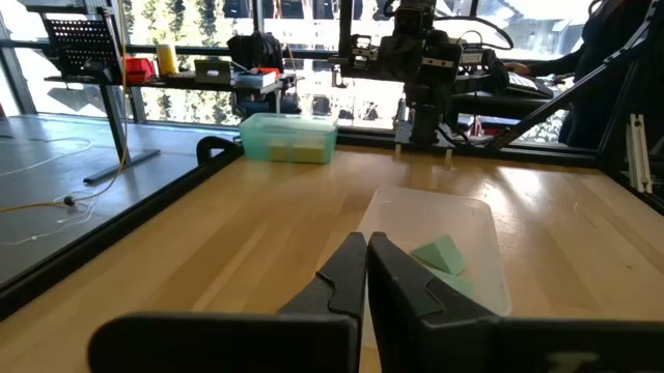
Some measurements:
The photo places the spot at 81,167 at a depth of 303.4cm.
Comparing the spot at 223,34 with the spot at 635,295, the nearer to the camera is the spot at 635,295.
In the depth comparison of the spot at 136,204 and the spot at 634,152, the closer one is the spot at 136,204.
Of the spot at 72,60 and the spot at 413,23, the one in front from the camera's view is the spot at 413,23.
